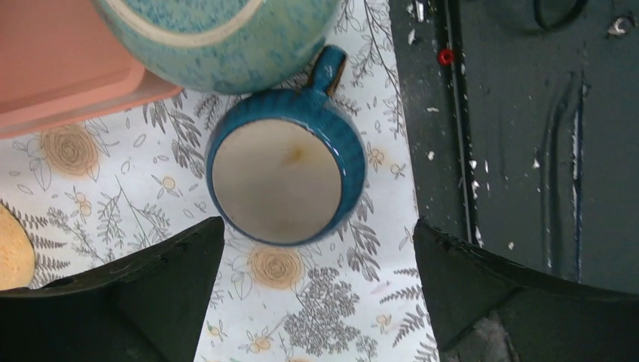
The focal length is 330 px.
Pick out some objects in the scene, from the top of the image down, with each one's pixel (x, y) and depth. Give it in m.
1. green ceramic bowl: [227, 47], 0.116 m
2. small red ring: [445, 57], 0.188 m
3. pink plastic tray: [60, 64], 0.195 m
4. black plastic tray: [524, 146], 0.193 m
5. blue ceramic mug: [284, 167], 0.150 m

